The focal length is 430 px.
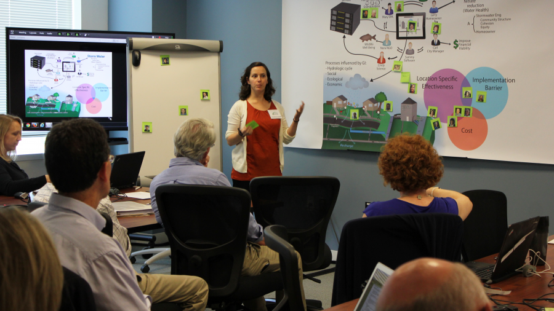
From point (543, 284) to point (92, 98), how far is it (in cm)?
403

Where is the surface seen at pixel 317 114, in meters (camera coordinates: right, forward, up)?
(0.37, 3.99, 0.38)

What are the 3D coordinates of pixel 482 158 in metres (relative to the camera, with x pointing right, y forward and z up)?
(1.54, 3.21, -0.02)

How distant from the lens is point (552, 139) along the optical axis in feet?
9.59

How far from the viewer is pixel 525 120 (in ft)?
9.89

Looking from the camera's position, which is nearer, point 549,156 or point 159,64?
point 549,156

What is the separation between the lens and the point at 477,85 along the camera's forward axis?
3.19m

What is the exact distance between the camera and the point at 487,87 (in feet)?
10.4

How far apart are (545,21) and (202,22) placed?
3329 millimetres

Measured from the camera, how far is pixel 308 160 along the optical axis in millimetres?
4145

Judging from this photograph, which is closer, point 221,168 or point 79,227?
point 79,227

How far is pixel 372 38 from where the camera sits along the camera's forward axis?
364 centimetres

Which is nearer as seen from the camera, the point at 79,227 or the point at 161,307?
the point at 79,227

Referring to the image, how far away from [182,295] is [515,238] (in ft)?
4.41

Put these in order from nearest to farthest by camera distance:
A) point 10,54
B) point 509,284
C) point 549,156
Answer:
point 509,284, point 549,156, point 10,54

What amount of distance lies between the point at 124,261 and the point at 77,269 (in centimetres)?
12

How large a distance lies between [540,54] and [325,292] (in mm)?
2286

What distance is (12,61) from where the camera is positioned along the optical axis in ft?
13.1

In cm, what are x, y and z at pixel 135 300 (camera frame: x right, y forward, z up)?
(-38, 114, -39)

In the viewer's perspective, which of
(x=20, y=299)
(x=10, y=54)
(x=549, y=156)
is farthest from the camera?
(x=10, y=54)

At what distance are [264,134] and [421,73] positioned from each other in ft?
4.50

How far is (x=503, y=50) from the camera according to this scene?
121 inches

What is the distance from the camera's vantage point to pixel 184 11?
4914 millimetres
